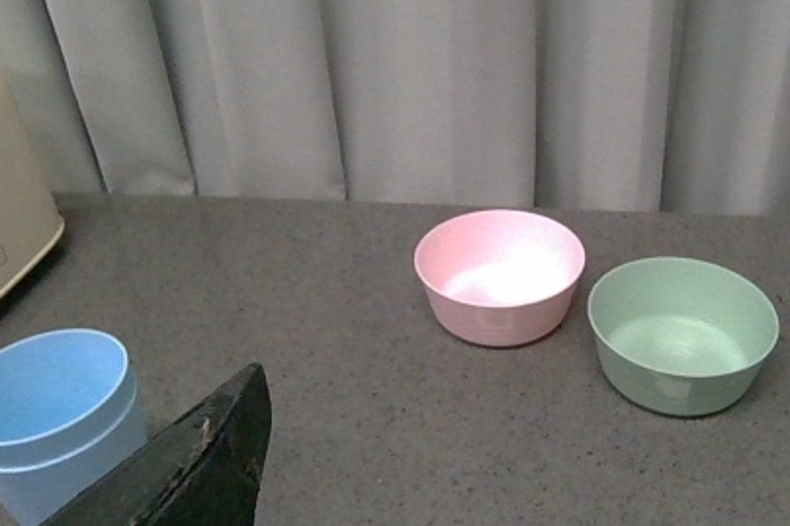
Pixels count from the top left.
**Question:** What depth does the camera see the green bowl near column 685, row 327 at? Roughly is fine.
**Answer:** 21in

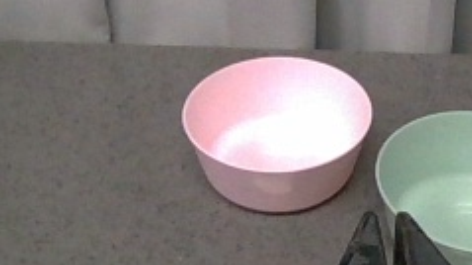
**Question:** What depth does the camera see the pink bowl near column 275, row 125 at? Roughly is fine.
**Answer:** 22in

